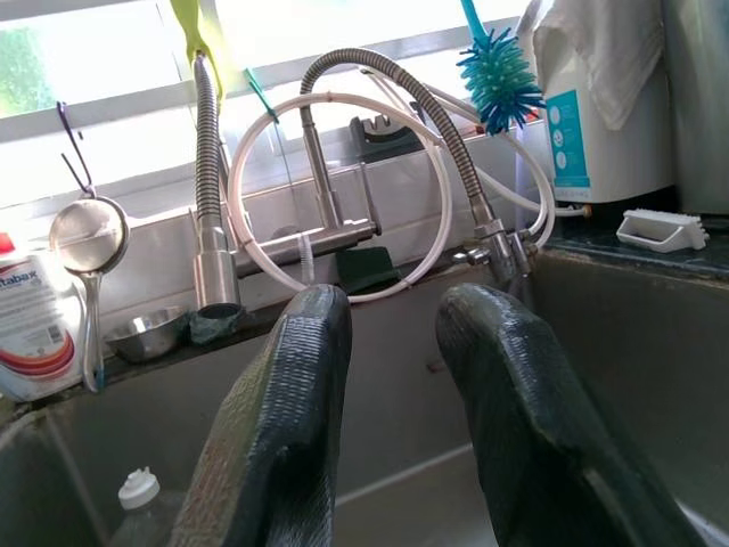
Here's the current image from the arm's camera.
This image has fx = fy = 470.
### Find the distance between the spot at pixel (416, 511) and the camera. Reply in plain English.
Approximately 18.7 in.

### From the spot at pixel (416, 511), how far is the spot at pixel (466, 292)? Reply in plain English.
Roughly 17.8 in.

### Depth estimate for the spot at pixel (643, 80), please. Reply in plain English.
Approximately 16.9 in.

